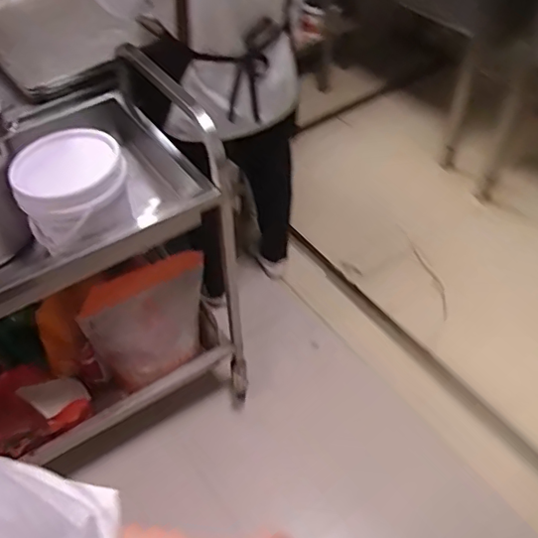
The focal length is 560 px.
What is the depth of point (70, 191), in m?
0.969
